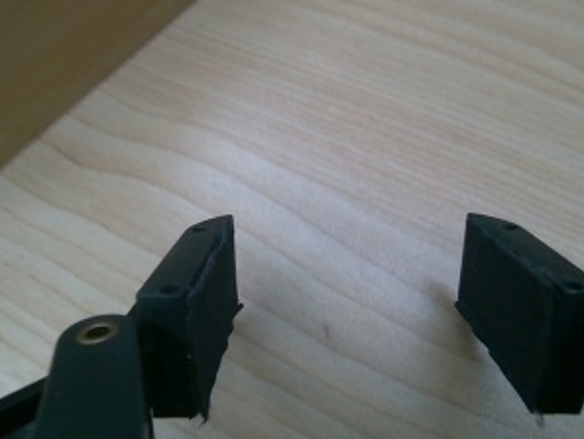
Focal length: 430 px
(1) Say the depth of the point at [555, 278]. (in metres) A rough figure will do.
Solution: 0.06
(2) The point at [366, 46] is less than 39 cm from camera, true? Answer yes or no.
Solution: yes
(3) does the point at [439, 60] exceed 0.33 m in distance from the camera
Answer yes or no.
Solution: no
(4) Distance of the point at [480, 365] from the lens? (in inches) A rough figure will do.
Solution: 4
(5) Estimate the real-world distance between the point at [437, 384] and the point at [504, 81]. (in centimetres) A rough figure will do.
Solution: 11
